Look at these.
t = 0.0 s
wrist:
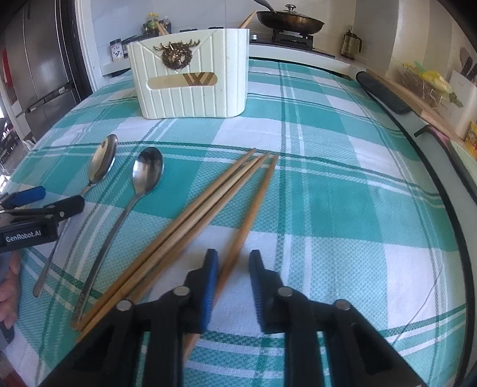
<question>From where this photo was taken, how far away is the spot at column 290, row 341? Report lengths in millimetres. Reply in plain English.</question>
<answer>About 49 millimetres from the camera.</answer>
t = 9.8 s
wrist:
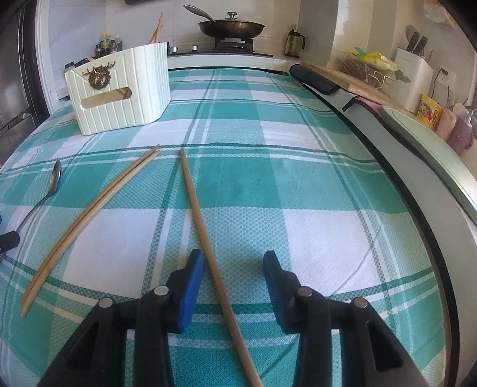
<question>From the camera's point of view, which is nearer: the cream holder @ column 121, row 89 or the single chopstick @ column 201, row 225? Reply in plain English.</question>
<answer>The single chopstick, it seems.</answer>
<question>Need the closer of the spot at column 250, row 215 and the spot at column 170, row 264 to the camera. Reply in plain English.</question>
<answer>The nearer one is the spot at column 170, row 264.</answer>
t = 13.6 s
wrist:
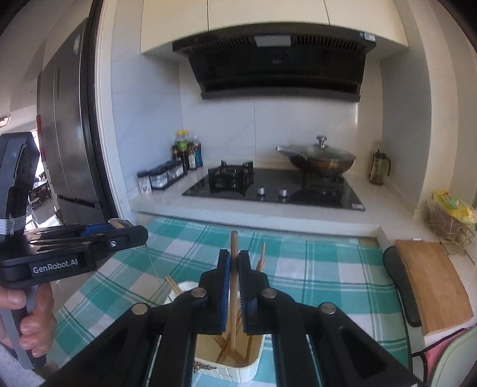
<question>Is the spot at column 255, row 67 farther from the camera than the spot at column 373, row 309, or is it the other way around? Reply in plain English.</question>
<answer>The spot at column 255, row 67.</answer>
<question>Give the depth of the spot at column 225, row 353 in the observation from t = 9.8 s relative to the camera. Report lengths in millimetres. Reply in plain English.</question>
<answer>Close to 80 millimetres.</answer>
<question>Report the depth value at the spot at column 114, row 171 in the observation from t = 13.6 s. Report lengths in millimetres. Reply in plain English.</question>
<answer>Looks like 686 millimetres.</answer>
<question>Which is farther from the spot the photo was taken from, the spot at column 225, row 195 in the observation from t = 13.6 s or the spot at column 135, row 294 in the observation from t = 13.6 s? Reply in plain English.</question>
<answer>The farther one is the spot at column 225, row 195 in the observation from t = 13.6 s.</answer>
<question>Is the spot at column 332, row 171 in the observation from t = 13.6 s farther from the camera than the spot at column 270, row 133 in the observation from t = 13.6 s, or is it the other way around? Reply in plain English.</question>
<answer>I'd go with the spot at column 270, row 133 in the observation from t = 13.6 s.</answer>
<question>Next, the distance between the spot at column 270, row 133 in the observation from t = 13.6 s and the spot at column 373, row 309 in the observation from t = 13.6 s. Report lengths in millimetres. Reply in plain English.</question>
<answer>They're about 1001 millimetres apart.</answer>
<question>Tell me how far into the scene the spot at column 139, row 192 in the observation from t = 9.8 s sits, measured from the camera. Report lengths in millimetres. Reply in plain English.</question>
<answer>Close to 160 millimetres.</answer>
